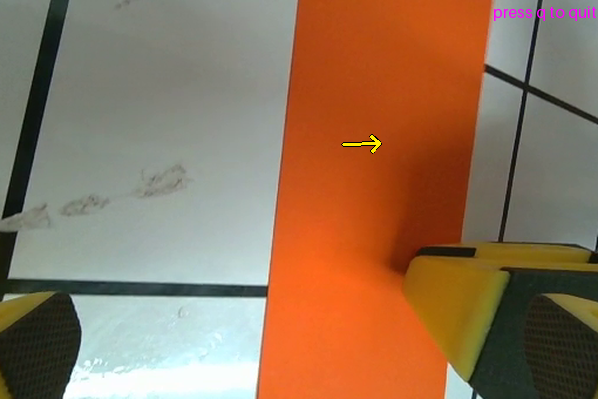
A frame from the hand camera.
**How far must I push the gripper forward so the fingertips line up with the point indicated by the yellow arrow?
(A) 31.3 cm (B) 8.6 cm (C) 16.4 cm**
B

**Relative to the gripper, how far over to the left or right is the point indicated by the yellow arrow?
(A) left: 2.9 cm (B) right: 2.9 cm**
B

